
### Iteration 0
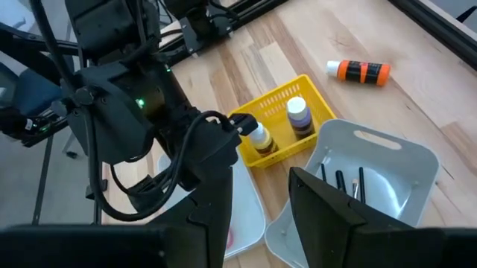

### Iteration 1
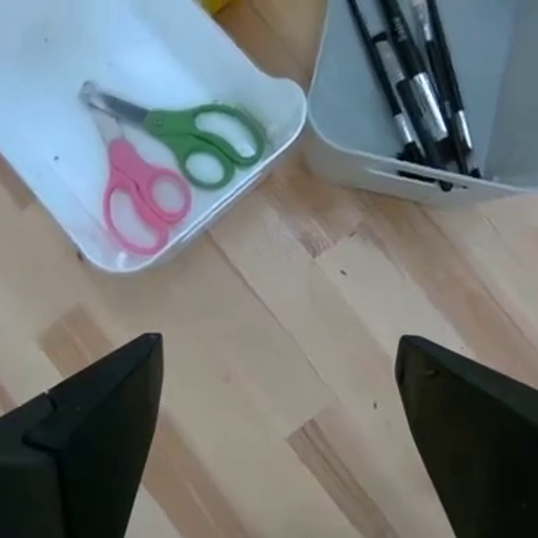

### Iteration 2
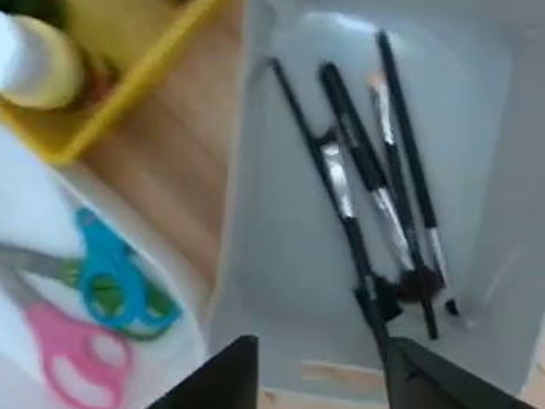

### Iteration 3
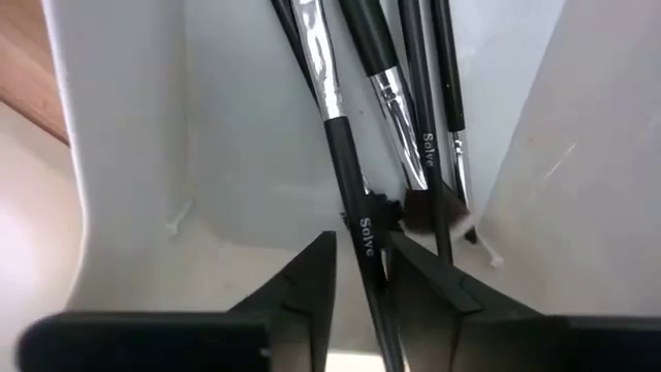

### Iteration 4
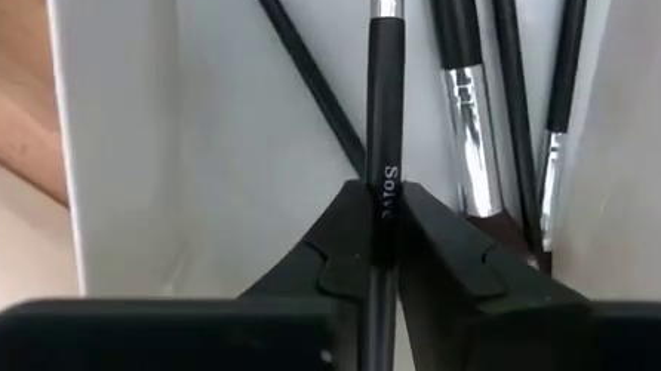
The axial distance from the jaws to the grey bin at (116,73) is 0.7 centimetres.
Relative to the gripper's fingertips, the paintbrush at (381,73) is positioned 0.2 centimetres to the left, 3.0 centimetres up and 0.1 centimetres back.
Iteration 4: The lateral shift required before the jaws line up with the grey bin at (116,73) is 5.9 centimetres to the left.
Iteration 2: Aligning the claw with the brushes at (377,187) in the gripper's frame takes 4.1 centimetres to the right and 0.6 centimetres up.
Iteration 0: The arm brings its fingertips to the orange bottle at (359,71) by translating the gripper 19.2 centimetres to the right, 1.4 centimetres up and 32.3 centimetres forward.
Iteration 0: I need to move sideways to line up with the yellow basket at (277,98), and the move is 5.8 centimetres to the right.
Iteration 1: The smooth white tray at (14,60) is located 31.6 centimetres from the end effector's fingertips.
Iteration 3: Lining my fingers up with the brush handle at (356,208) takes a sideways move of 0.3 centimetres to the left.
